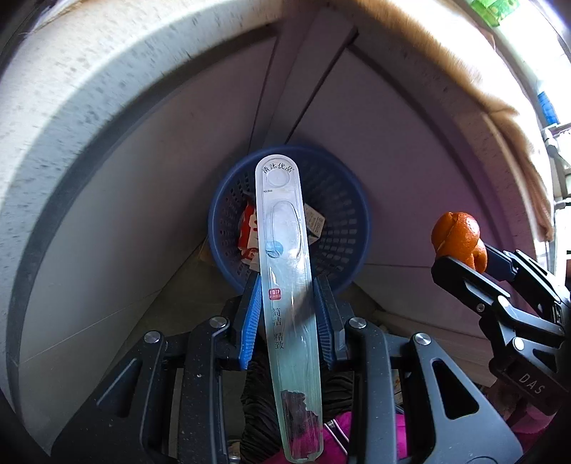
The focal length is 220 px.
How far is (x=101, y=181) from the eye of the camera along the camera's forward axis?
0.110 meters

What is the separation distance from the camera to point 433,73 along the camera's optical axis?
0.112 metres

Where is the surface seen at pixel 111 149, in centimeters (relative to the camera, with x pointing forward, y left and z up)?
(10.1, 11.1, 4.9)

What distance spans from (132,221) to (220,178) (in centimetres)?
20.8

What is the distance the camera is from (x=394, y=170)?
0.267 m

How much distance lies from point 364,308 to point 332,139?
773mm

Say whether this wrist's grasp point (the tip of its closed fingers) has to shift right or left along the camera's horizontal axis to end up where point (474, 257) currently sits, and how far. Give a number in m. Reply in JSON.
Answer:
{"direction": "right", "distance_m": 0.106}

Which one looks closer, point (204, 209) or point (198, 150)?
point (198, 150)

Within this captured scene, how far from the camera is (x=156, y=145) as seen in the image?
146 mm

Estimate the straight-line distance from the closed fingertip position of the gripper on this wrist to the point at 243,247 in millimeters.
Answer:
302

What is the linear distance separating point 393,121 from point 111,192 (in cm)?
28.1

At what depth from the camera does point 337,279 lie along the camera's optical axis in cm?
34.5

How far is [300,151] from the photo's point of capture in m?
0.329

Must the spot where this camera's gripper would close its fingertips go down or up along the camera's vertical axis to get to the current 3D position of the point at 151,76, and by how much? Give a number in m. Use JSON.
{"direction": "up", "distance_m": 0.105}

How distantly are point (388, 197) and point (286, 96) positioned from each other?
0.220 metres

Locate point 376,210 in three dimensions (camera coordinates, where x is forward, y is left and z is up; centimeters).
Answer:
(37.0, -16.1, 2.8)

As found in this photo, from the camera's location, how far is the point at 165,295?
0.693 m

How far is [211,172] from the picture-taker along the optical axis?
318 millimetres

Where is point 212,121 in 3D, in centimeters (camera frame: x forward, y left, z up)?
(19.8, 7.5, 10.7)

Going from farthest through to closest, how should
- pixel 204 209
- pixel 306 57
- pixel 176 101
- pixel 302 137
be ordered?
pixel 204 209 > pixel 302 137 > pixel 306 57 > pixel 176 101

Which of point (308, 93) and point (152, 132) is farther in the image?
point (308, 93)

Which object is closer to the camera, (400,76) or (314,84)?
(400,76)

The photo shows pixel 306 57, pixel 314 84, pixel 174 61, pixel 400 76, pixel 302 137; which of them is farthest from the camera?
pixel 302 137

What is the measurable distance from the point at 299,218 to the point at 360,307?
85.8 cm

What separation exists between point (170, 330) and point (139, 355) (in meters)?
0.823

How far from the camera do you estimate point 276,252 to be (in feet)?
0.387

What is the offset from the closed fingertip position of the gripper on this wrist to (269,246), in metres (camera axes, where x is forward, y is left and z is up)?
(-0.012, 0.009, 0.024)
